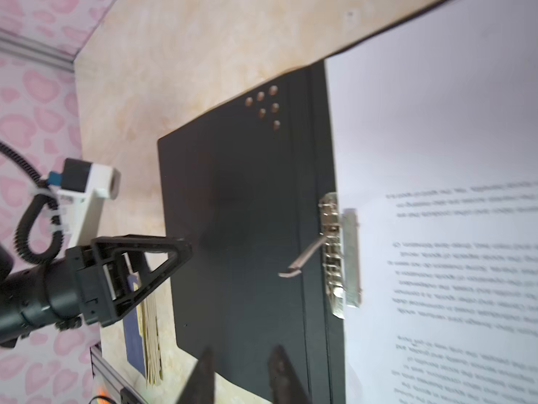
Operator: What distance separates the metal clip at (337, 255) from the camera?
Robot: About 20.5cm from the camera.
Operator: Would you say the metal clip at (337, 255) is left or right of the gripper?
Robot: Looks like right.
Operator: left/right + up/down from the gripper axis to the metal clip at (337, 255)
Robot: Shift 8.2cm right and 3.0cm down.
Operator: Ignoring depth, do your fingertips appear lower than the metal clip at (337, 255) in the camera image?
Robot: Yes.
